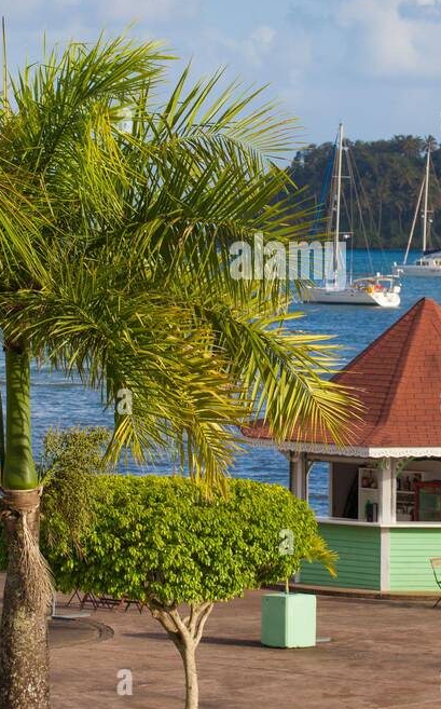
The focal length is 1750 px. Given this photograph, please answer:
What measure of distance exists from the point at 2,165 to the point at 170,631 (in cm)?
822

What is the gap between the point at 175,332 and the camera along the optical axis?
44.2ft

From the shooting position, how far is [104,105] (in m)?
13.7

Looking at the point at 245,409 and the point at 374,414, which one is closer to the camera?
the point at 245,409

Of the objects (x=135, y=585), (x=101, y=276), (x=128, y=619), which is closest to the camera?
(x=101, y=276)

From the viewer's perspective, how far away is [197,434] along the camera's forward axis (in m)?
13.4

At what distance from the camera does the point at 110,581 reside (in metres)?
19.0

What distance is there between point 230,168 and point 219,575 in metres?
6.73

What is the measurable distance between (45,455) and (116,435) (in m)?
4.58

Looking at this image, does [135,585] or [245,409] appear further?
[135,585]

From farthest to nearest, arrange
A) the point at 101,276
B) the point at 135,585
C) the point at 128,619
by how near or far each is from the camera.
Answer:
the point at 128,619, the point at 135,585, the point at 101,276

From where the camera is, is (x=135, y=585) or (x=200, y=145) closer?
(x=200, y=145)

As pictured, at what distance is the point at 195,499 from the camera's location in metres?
19.6

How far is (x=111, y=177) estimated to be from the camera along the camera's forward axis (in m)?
13.6

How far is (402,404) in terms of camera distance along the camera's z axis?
115ft

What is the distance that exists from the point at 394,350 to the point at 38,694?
947 inches

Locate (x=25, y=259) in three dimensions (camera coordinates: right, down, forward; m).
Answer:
(-1.46, -0.71, 13.15)

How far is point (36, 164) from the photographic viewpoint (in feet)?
45.0

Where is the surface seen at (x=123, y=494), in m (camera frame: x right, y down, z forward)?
(-1.07, 1.54, 19.39)

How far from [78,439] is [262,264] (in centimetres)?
475

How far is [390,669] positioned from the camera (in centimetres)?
2678

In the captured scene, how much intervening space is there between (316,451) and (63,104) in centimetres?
2163

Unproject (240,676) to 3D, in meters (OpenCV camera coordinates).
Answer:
(0.31, 4.79, 26.24)
